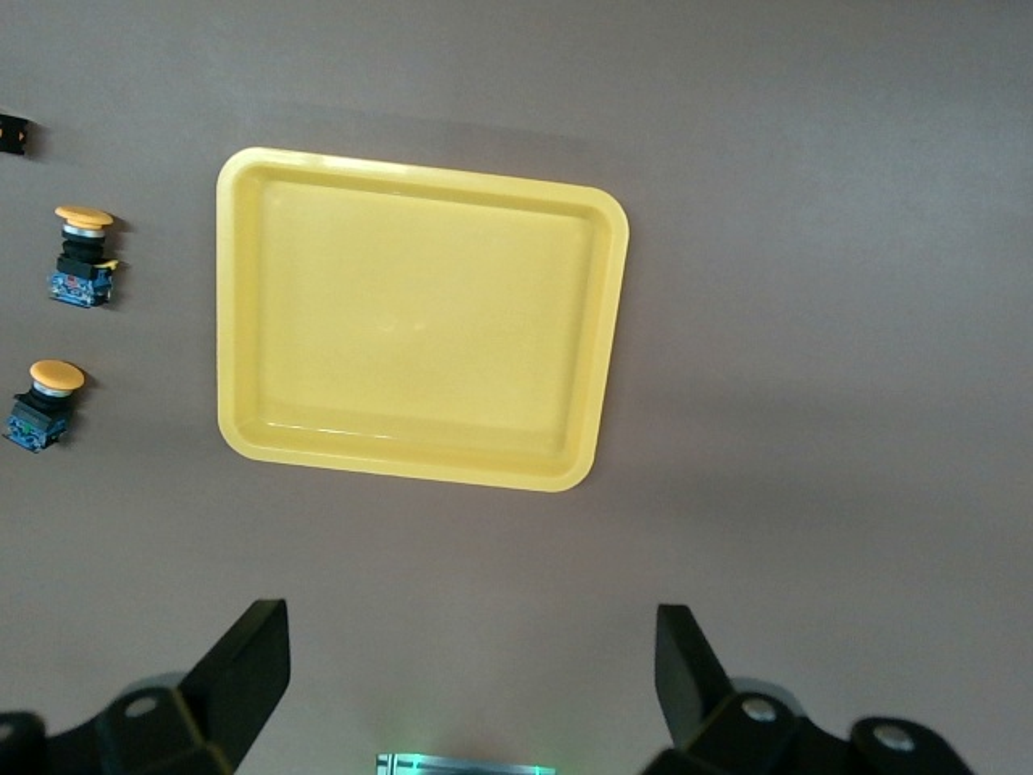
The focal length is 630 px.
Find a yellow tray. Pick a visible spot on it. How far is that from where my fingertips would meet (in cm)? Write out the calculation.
Where the fingertips would meet: at (479, 617), depth ≈ 16.4 cm
Yellow tray: at (420, 176), depth ≈ 50.2 cm
Forward = object depth − fingertip depth = 50.2 − 16.4 = 33.8 cm
Right of the fingertips ≈ -7.0 cm
Down from the fingertips ≈ -23.1 cm
Straight-line distance = √(forward² + right² + down²) = √(33.8² + (-7.0)² + (-23.1)²) = 41.5 cm
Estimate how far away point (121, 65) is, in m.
0.499
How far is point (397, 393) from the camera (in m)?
0.569
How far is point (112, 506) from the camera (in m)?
0.596
